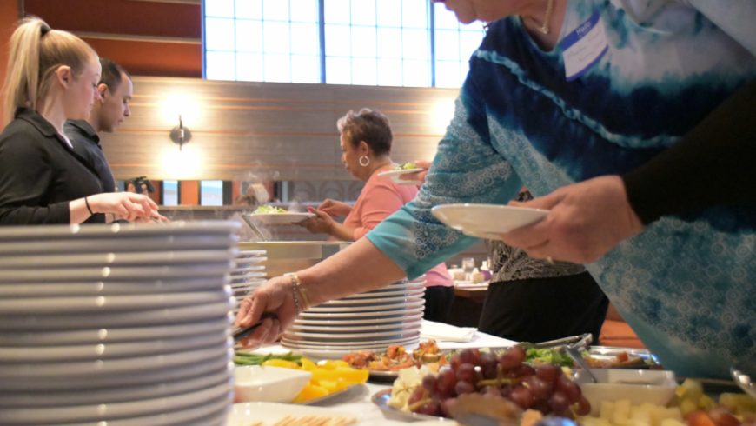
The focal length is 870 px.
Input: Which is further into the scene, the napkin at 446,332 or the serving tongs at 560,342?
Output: The napkin is further away.
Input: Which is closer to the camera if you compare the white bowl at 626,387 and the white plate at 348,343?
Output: The white bowl is the nearer one.
